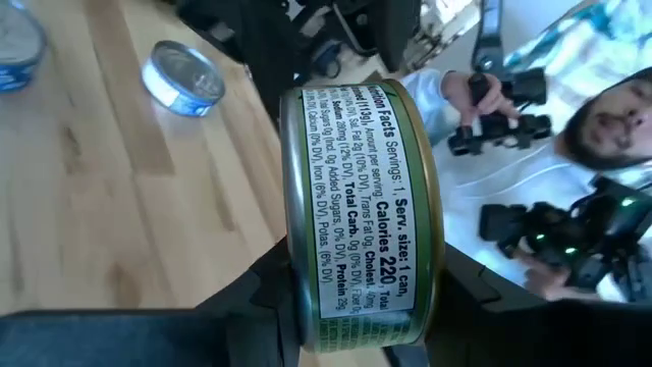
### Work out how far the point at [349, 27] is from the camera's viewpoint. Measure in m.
approximately 0.21 m

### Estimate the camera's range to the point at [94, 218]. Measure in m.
approximately 0.24 m

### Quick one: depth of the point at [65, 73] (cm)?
approximately 29 cm

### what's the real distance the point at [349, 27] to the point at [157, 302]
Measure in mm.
approximately 232 mm

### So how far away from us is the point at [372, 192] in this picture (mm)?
approximately 72 mm

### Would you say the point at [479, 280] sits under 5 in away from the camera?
yep

